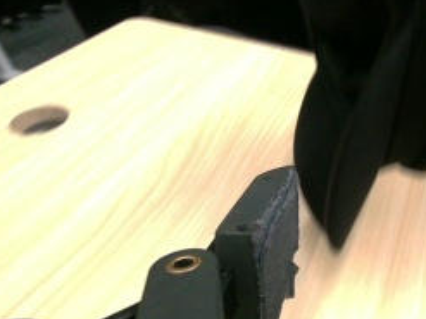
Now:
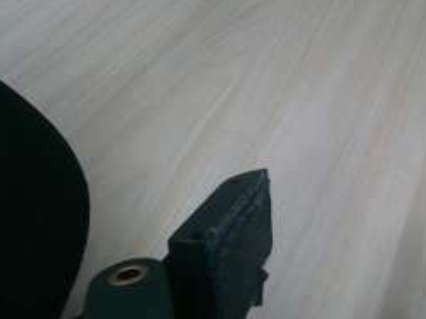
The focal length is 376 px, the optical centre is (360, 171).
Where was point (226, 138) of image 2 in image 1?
out of view
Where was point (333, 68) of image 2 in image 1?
[339, 262]
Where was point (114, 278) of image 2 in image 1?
on the gripper
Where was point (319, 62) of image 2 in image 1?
[328, 256]
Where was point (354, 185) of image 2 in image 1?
out of view
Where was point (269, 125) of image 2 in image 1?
out of view
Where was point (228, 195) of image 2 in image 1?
on the gripper
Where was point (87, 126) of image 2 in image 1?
out of view
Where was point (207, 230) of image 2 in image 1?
on the gripper
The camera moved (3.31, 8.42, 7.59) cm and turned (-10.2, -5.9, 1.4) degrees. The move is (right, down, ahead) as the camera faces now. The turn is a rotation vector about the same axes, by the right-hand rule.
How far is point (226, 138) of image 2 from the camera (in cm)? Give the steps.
In image 1: out of view, so can't triangulate
Depth by eye ≈ 20.2 cm
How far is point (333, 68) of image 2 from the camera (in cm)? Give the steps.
In image 1: (339, 262)
Lens distortion: small
With the camera's turn undone = (339, 262) rotated by (10.2, 5.9, -1.4) degrees = (379, 193)
Disparity in y = 193 − 68 = 125 px
Pixels from centre = 193 − 171 = 22 px
Depth = (focal length × move down − pixels from centre × move ahead) / disparity = (376 × 8.42 − 22 × 7.59) / 125 = (3165.92 − 166.98) / 125 = 2998.94 / 125 = 24.0 cm
